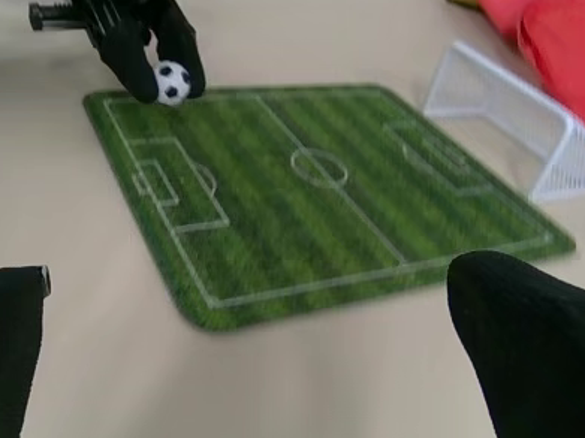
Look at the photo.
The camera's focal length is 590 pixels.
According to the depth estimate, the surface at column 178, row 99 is 32 centimetres from the camera.
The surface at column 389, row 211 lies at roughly 32 centimetres from the camera.
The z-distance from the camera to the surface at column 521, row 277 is 9 centimetres.
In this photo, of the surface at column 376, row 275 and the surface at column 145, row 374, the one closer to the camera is the surface at column 145, row 374.
